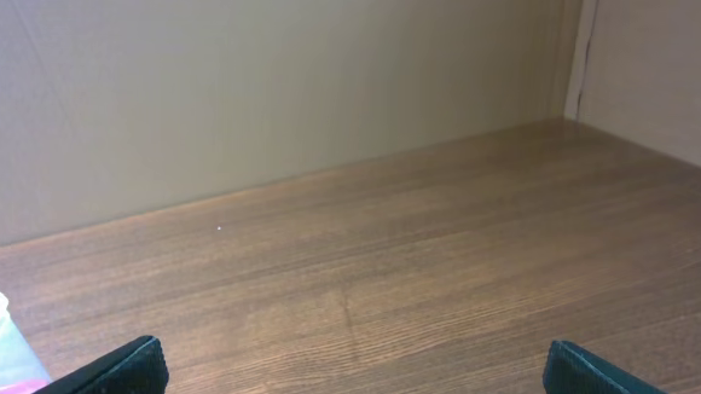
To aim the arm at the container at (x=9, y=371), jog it 24.9 cm left and 14.8 cm down.
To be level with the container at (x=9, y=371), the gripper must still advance 13.3 cm.
